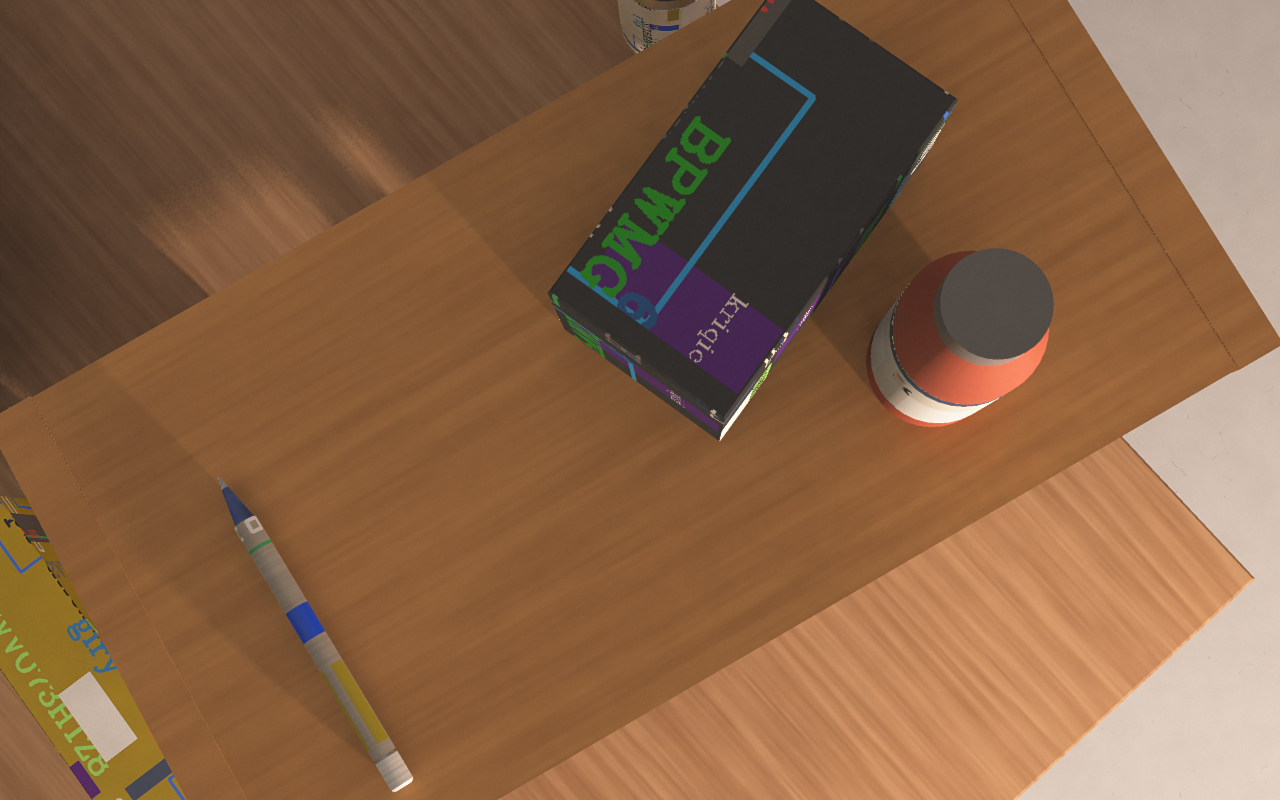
(1) If I drew a straight line from the bottle at (960, 336) to pixel (187, 771), how long would it be, in centimetres? Digits only.
Solution: 29.6
(2) Let me check the distance from the box at (750, 209) to the pen at (317, 643). Measure in centimetres. Digits only.
Solution: 20.3
(3) Pixel (953, 302) is how far from pixel (1168, 354), in centimetres? Digits only.
Solution: 15.2
